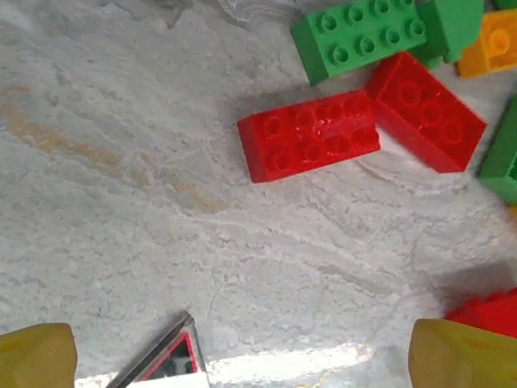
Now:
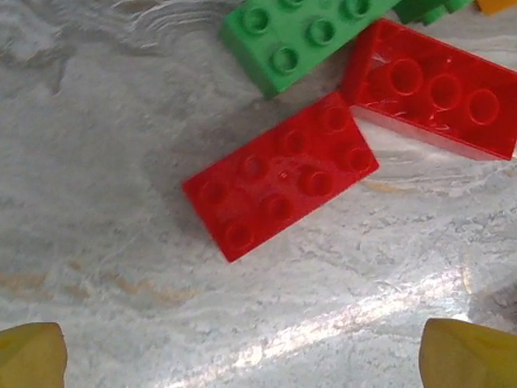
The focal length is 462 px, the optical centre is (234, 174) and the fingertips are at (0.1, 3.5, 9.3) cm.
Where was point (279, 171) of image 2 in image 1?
[318, 128]
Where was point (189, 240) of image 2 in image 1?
[232, 166]
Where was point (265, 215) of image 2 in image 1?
[303, 153]
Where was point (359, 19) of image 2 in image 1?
[391, 46]
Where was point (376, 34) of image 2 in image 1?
[399, 60]
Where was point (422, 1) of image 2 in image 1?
[429, 51]
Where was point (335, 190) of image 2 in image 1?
[350, 154]
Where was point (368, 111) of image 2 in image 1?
[383, 108]
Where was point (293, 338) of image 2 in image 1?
[286, 265]
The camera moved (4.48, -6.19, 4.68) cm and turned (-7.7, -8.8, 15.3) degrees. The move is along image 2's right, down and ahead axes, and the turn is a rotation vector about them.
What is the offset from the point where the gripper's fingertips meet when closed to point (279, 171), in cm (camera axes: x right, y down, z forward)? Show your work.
In image 1: (318, 128)
Lens distortion: small
Corrected for the turn = (318, 128) rotated by (7.7, 8.8, -15.3) degrees = (372, 30)
Shift in y = 30 - 171 = -141 px
Pixels from centre = 30 - 174 = -144 px
Depth = (focal length · move down - pixels from centre · move ahead) / shift = (462 · (-6.19) - (-144) · 4.68) / (-141) = (-2859.78 - (-673.92)) / (-141) = -2185.86 / (-141) = 15.5 cm
Right of the camera = (x - centre x) · depth / focal length = (279 - 234) · 15.5 / 462 = 1.5 cm
Down from the camera = (y - centre y) · depth / focal length = (171 - 174) · 15.5 / 462 = -0.1 cm
Offset = (right, down, depth) - fingertips = (1.5, -0.1, 15.5) - (0.1, 3.5, 9.3) = (1.4, -3.6, 6.2) cm
Is that point where the fingertips would close? no
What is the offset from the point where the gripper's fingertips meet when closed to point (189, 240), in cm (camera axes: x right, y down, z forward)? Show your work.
In image 1: (232, 166)
Lens distortion: small
Corrected for the turn = (232, 166) rotated by (7.7, 8.8, -15.3) degrees = (293, 95)
Shift in y = 95 - 240 = -145 px
Pixels from centre = 95 - 174 = -79 px
Depth = (focal length · move down - pixels from centre · move ahead) / shift = (462 · (-6.19) - (-79) · 4.68) / (-145) = (-2859.78 - (-369.72)) / (-145) = -2490.06 / (-145) = 17.2 cm
Right of the camera = (x - centre x) · depth / focal length = (189 - 234) · 17.2 / 462 = -1.7 cm
Down from the camera = (y - centre y) · depth / focal length = (240 - 174) · 17.2 / 462 = 2.5 cm
Offset = (right, down, depth) - fingertips = (-1.7, 2.5, 17.2) - (0.1, 3.5, 9.3) = (-1.8, -1.0, 7.9) cm
Is that point where the fingertips would close? no
